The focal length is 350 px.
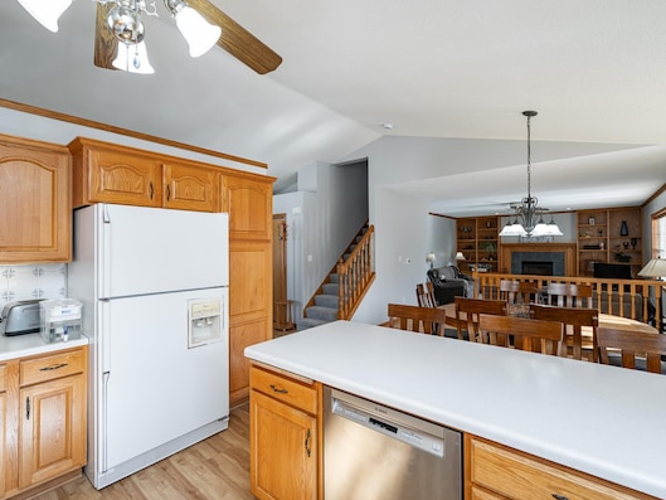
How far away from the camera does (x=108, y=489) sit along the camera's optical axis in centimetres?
216

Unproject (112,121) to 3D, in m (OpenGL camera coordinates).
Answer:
(-2.18, 1.27, -3.37)

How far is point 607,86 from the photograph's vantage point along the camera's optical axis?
203cm

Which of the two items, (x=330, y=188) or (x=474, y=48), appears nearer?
(x=474, y=48)

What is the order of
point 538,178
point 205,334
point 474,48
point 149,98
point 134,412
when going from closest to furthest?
point 474,48 < point 134,412 < point 205,334 < point 149,98 < point 538,178

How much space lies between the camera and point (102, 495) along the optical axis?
2.11 metres

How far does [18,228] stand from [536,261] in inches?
454

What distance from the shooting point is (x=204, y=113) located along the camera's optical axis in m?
3.80

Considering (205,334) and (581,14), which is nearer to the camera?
(581,14)

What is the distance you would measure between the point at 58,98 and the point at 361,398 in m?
3.44

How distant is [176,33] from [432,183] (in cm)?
425

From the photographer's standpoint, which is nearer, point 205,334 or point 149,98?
point 205,334

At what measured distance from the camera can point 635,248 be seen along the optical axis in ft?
29.2

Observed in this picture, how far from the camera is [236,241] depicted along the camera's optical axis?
124 inches

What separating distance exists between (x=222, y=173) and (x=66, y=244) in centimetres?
124

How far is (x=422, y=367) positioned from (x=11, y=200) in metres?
2.59

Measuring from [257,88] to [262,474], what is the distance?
3442 millimetres

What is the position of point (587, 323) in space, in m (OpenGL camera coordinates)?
(1.78, -0.51, -2.53)

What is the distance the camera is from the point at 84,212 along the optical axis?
89.5 inches

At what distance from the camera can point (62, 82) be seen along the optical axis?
2.76 metres

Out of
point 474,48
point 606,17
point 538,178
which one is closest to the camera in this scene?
point 606,17

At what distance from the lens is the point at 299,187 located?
655 cm

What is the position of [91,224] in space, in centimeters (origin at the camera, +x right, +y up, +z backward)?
(-154, 16, -218)
